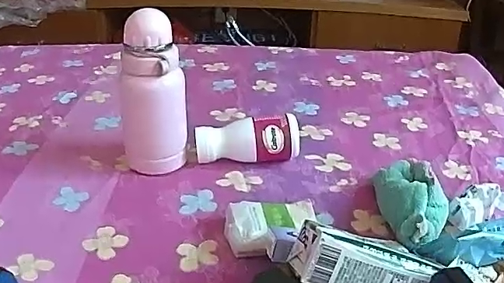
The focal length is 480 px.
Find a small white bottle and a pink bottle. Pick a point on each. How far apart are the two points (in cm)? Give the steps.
Small white bottle: pixel (266, 138), depth ~ 49.6 cm
Pink bottle: pixel (153, 82), depth ~ 45.4 cm
Offset across the image ~ 12.4 cm
Depth offset = 49.6 - 45.4 = 4.2 cm
Straight-line distance = sqrt(offset across the image**2 + depth offset**2) = sqrt(12.4**2 + 4.2**2) = 13.1 cm
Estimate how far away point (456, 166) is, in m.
0.508
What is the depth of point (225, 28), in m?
1.592
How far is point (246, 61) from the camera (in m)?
0.814
